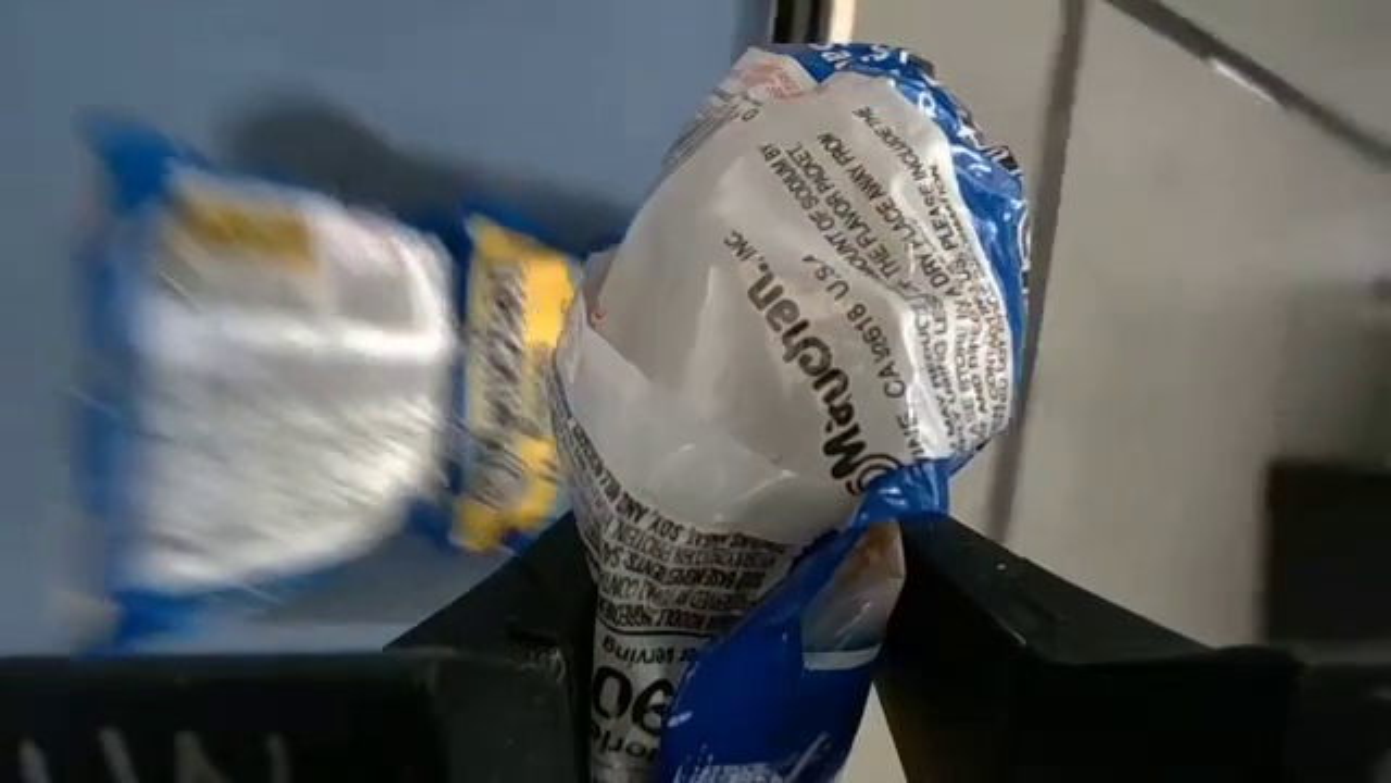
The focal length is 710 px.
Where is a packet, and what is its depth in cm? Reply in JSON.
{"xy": [790, 349], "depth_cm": 6.4}
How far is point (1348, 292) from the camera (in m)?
2.08
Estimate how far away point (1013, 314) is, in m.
0.08
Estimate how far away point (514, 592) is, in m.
0.07
